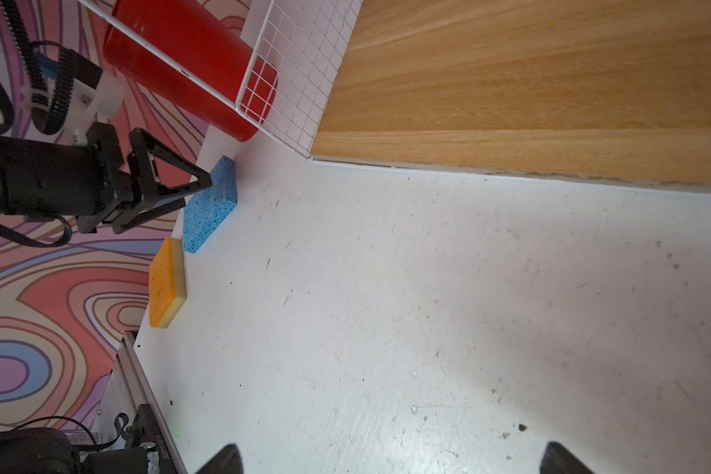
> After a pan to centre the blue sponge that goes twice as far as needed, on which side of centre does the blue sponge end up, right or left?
Right.
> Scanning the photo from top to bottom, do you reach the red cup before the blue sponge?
Yes.
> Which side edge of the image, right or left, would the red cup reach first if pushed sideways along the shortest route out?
Left.
